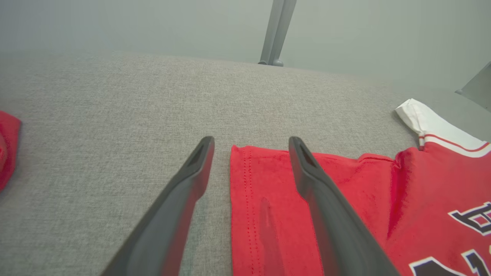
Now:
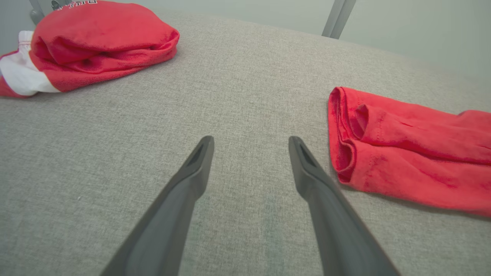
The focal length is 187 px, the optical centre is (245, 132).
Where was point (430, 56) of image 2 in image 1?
[369, 60]
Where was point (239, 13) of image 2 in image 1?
[163, 32]
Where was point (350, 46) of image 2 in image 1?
[292, 84]
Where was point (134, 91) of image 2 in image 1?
out of view
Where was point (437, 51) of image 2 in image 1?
[375, 55]
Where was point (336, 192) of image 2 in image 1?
on the gripper
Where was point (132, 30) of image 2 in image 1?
out of view
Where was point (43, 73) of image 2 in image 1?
out of view
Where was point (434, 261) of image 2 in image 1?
out of view
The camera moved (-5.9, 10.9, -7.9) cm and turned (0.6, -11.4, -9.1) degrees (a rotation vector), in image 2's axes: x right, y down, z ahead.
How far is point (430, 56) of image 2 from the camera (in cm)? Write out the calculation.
Same point in image 1: (369, 60)
Lens distortion: too large to triangulate
Estimated depth ≈ 67.0 cm
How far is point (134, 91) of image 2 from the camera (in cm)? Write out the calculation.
Same point in image 1: out of view, so can't triangulate
Estimated depth ≈ 18.8 cm
